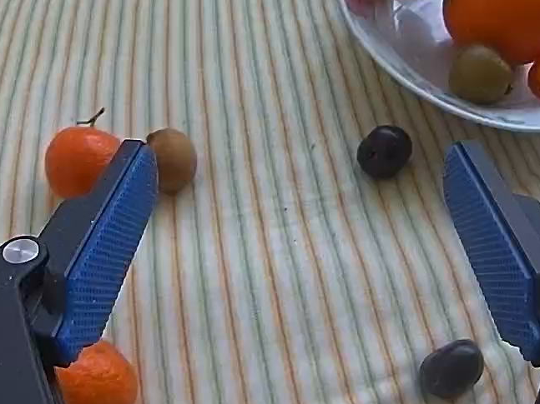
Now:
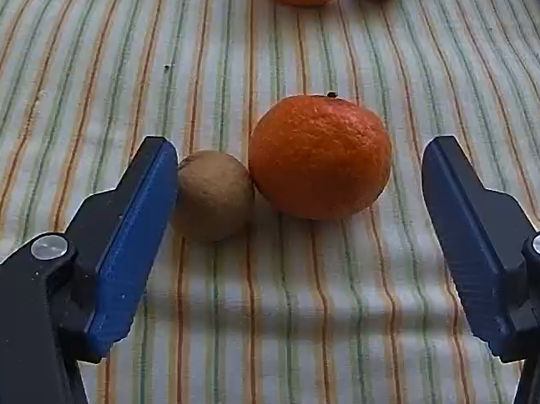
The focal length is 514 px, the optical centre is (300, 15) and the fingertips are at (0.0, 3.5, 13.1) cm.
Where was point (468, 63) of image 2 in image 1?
[249, 257]
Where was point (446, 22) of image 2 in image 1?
[236, 208]
